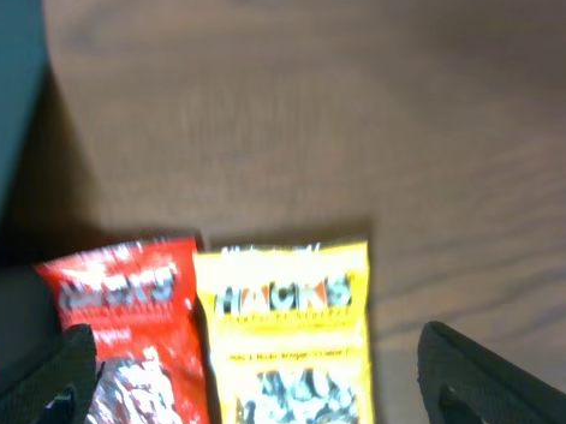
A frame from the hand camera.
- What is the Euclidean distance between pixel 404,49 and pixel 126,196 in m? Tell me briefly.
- Roughly 0.220 meters.
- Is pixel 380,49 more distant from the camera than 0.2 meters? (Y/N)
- Y.
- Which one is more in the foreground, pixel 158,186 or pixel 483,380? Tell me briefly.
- Pixel 483,380 is closer to the camera.
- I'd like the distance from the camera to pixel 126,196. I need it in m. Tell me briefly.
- I'd say 0.288 meters.
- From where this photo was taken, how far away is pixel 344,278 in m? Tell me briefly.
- Maybe 0.251 meters.
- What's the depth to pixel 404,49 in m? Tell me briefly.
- It's roughly 0.259 meters from the lens.
